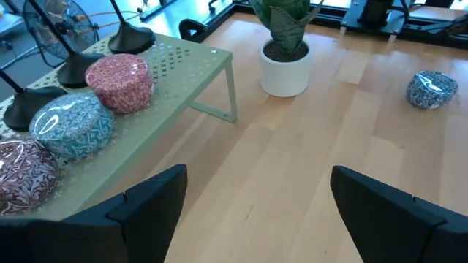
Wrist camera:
<question>How far does the blue patterned tin at (70,126) lie from the point of view of this shot?</question>
<answer>Looking through the camera, the blue patterned tin at (70,126) is about 20.2cm away.</answer>
<question>Move the end effector until it points at the stand at (31,98) — how far in each direction, sideways and vertical?</question>
<answer>For a straight-on approach to the stand at (31,98), shift the end effector 23.5cm to the left and 0.4cm up.</answer>
<question>Give the straight-line distance between the pink tin at (119,79) and the tool tip.</question>
<answer>Right now, the pink tin at (119,79) is 19.1cm from the gripper tips.</answer>
<question>Is the blue patterned tin at (70,126) to your left, gripper-wise?</question>
<answer>yes</answer>
